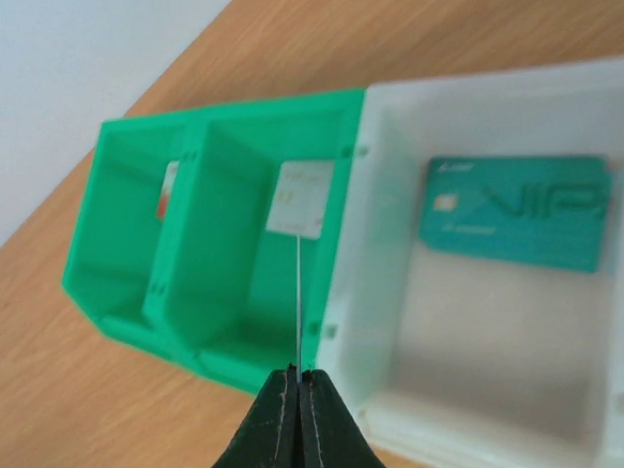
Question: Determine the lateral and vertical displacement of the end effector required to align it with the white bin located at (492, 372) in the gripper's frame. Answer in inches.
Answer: right 4.1 in, down 3.4 in

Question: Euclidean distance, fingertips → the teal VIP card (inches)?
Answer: 7.2 in

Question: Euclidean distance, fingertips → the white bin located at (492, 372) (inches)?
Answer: 6.6 in

